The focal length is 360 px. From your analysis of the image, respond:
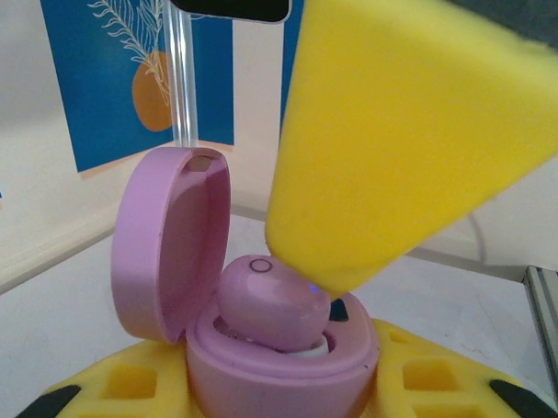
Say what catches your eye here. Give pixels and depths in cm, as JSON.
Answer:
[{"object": "case", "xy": [259, 377], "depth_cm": 5.6}]

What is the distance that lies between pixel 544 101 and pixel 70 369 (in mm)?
490

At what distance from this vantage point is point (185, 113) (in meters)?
0.80

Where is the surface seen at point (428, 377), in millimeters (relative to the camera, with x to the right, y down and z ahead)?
(28, 32, 68)

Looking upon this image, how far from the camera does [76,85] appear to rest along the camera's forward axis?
58.1 centimetres

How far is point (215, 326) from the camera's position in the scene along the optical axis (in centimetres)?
6.7

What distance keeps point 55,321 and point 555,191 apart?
2.504 ft

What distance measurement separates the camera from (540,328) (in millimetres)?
490

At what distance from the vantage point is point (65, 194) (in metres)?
0.60

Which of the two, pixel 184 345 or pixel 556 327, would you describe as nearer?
pixel 184 345

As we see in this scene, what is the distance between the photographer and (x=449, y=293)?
0.55 metres

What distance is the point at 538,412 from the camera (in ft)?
0.18

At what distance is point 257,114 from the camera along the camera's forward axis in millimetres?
751

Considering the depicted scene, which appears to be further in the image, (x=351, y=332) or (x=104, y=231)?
(x=104, y=231)

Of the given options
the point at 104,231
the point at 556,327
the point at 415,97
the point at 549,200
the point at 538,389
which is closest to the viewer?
the point at 415,97

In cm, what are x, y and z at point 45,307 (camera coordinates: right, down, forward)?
(-32.3, 13.6, 49.4)

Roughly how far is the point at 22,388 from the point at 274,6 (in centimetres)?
45.9

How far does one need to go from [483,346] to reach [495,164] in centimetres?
51.1
